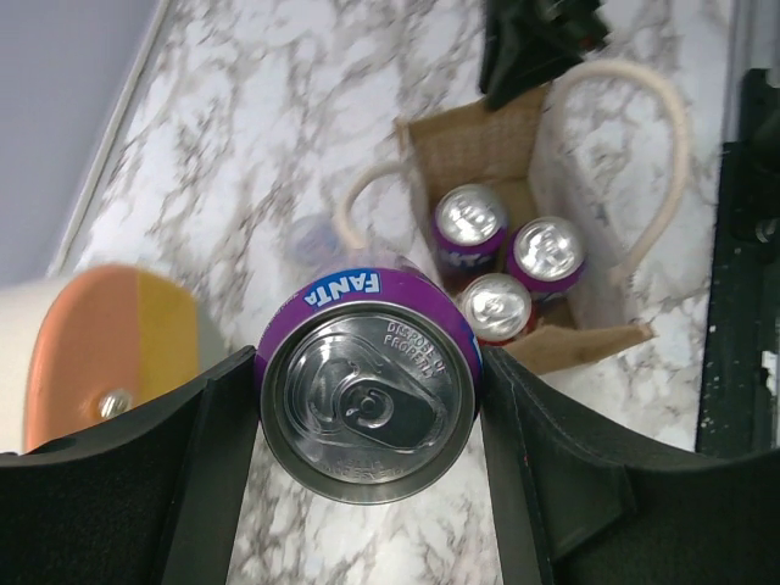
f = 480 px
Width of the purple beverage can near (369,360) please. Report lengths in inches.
2.4in.
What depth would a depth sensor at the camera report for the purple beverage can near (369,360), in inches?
4.7in.
